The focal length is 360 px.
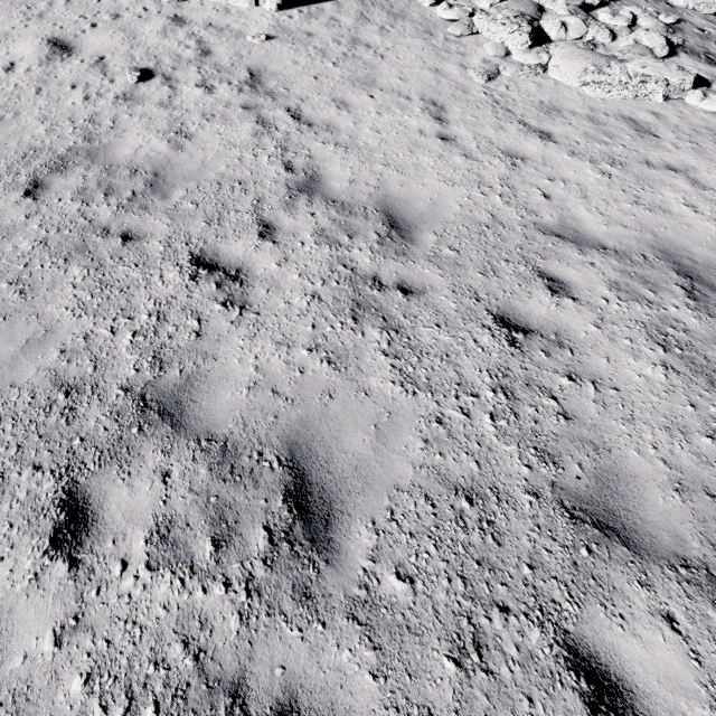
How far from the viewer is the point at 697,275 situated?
16.1 feet

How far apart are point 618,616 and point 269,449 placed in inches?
119

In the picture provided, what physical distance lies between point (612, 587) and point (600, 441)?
1.27 metres

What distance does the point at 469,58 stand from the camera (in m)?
8.97

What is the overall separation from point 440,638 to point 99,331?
4.63m

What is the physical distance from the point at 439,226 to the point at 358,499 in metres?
4.21

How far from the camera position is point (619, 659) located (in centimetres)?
247

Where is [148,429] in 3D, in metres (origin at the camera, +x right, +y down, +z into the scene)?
(-2.05, 0.69, 3.50)

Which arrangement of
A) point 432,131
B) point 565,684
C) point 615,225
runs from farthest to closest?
point 432,131, point 615,225, point 565,684

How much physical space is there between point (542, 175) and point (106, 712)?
8368 mm

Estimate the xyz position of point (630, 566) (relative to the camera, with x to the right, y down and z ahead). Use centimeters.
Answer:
(214, 164, 281)

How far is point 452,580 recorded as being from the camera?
9.04 feet

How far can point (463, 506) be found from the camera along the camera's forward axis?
3.09m

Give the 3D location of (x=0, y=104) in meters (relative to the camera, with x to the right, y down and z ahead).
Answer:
(-7.56, -5.36, 7.57)

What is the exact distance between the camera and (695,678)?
2.40m

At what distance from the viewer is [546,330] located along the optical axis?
431cm

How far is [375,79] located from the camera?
8.23 m

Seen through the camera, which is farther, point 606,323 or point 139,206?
point 139,206

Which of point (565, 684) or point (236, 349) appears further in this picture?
point (236, 349)

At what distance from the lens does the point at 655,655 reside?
2.48 meters

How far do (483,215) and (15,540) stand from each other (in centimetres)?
669

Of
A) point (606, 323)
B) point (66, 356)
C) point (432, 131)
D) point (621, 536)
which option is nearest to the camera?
point (621, 536)

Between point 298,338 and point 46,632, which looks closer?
point 46,632
